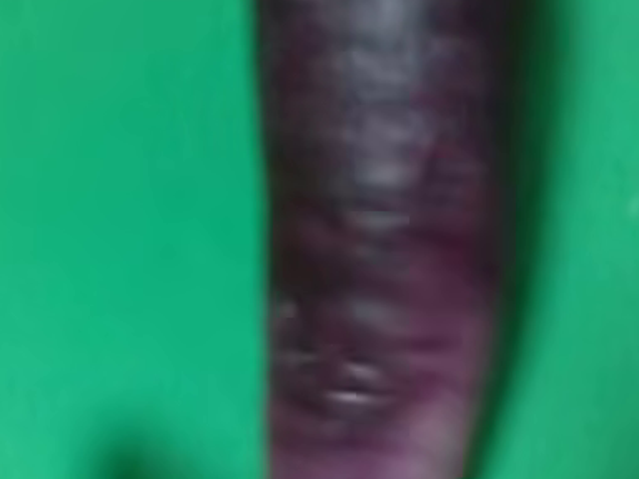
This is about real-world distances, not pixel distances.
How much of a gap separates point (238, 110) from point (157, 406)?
0.178 ft

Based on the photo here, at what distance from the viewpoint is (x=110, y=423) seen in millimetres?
174

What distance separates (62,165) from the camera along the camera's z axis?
0.582 feet

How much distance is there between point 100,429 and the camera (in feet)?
0.570

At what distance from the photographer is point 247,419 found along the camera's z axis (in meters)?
0.176

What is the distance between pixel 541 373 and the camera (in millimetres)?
179

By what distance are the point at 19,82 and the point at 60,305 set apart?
1.60 inches

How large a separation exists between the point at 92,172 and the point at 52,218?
0.011 metres

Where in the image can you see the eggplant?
[383, 256]

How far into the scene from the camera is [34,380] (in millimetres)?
174

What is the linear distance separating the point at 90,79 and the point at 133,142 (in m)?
0.014

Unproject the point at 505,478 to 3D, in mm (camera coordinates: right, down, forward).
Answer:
(32, 41, 177)

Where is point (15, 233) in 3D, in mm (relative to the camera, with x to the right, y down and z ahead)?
(-54, -1, 176)

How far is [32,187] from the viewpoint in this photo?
0.177m

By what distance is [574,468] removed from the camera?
0.584ft
